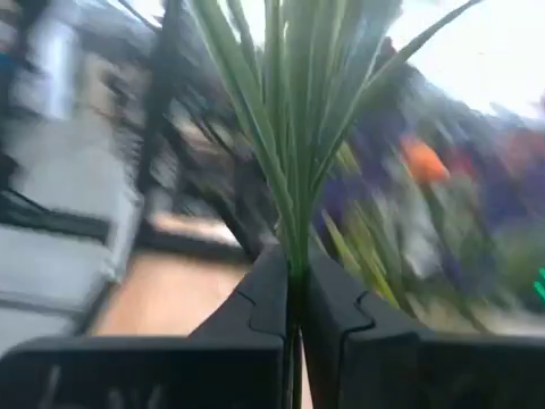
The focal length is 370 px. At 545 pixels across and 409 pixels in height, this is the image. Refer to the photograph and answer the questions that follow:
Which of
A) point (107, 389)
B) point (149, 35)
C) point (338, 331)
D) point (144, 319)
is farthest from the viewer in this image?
point (149, 35)

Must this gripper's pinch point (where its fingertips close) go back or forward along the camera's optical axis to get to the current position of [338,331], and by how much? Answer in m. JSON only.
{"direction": "back", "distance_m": 0.046}

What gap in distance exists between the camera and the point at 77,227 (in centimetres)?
63.0

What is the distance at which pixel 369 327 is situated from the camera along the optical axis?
6.3 cm

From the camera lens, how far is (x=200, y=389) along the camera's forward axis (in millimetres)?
34

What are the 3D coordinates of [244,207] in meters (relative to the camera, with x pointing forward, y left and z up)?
(0.649, 0.050, -0.005)

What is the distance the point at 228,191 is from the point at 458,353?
0.614 metres

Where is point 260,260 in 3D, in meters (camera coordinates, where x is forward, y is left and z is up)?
(0.092, 0.003, -0.014)

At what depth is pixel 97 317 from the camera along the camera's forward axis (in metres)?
0.443

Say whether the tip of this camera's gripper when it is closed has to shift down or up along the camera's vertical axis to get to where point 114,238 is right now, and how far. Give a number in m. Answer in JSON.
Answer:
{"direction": "down", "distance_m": 0.034}

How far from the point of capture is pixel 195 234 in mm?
708

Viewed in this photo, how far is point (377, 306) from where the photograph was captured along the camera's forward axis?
0.234 ft

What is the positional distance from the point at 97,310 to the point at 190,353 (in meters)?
0.488

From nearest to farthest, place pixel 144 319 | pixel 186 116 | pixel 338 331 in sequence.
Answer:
pixel 338 331, pixel 144 319, pixel 186 116

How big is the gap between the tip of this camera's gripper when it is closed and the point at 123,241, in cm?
51.0

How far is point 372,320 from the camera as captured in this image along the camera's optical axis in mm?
65

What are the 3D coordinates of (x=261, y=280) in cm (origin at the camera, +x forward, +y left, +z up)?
(8.1, 0.2, -1.6)

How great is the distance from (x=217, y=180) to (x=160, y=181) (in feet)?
0.315

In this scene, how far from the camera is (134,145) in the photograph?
57.3 cm

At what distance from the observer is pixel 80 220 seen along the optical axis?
0.643m

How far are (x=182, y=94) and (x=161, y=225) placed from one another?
26.7 centimetres

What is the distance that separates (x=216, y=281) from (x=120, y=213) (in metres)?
0.189

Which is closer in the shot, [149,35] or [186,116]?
[149,35]

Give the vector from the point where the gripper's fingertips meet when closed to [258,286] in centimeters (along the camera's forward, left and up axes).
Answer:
(-3.3, 0.7, 0.0)

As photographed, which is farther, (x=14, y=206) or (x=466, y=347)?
(x=14, y=206)
